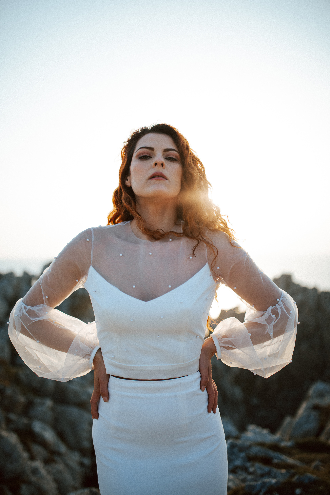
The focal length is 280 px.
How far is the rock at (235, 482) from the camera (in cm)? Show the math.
Edge pixels: (233, 474), (233, 493)
Actual size ≈ 25.1 cm
Size in the image = 493 − 474 = 19 px
Depth = focal length × actual size ÷ size in the image = 280 × 25.1 ÷ 19 = 369.9 cm
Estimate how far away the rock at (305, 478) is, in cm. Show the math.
Edge pixels: (292, 481), (317, 476)
Actual size ≈ 29.9 cm
Size in the image = √((317 − 292)² + (481 − 476)²) = 25 px
Depth = focal length × actual size ÷ size in the image = 280 × 29.9 ÷ 25 = 334.9 cm
